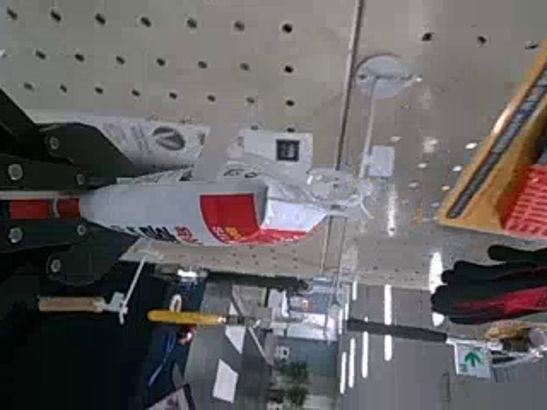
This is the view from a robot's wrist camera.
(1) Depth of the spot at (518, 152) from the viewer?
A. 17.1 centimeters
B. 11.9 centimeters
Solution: A
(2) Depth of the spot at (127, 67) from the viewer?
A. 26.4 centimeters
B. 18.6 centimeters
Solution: A
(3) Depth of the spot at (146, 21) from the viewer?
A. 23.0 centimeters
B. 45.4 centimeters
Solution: A
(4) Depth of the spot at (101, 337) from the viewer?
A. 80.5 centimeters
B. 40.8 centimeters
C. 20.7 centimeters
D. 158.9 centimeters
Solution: D
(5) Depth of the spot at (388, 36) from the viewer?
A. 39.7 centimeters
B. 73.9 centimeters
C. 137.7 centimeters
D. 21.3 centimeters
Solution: D
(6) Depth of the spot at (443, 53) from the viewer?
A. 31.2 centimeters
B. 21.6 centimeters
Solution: B
